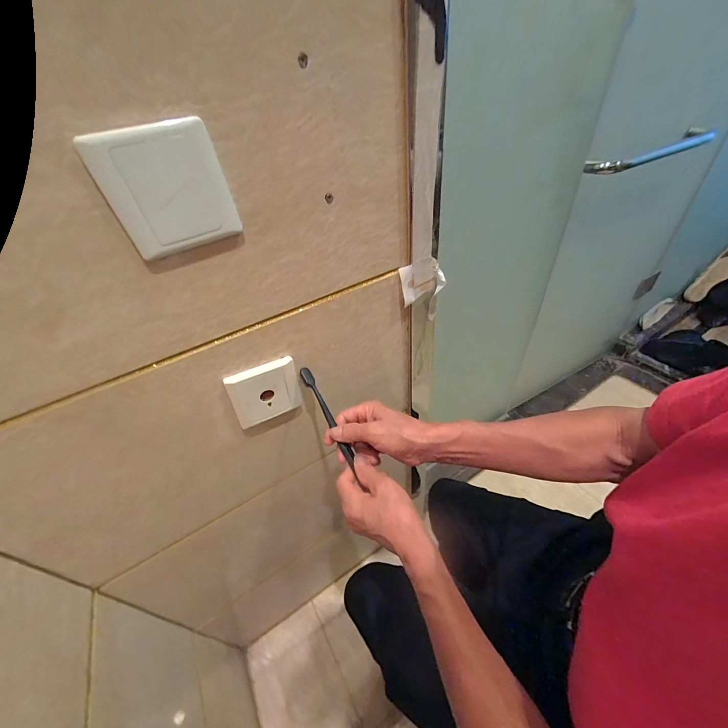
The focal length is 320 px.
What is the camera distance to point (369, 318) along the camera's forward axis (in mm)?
432

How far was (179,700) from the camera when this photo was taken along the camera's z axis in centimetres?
52.3

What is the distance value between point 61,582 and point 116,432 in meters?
0.212

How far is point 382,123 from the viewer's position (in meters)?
0.303

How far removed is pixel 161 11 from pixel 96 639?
24.12 inches

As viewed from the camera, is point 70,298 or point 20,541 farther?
point 20,541

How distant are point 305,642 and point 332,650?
0.216ft

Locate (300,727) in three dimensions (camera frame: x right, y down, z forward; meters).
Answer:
(-0.132, 0.757, 0.663)

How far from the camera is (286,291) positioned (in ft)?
1.127

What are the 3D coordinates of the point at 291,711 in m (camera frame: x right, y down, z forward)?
(-0.156, 0.744, 0.680)

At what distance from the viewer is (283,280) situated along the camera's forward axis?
33.5cm

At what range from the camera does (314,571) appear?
84.0 centimetres

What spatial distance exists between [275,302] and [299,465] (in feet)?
0.935

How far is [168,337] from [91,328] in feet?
0.186

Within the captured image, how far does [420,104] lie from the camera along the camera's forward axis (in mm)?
305

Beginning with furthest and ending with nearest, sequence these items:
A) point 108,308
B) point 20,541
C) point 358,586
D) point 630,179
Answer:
point 630,179, point 358,586, point 20,541, point 108,308

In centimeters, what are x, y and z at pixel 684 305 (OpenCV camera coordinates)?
(121.8, -22.1, 120.9)

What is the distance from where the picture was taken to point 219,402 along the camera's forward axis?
37.4 cm

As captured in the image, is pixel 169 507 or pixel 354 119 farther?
pixel 169 507

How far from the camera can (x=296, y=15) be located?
0.228 m

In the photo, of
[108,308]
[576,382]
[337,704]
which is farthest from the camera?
[576,382]

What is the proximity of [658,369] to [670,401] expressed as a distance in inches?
45.69

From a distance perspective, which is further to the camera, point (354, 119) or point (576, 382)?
point (576, 382)
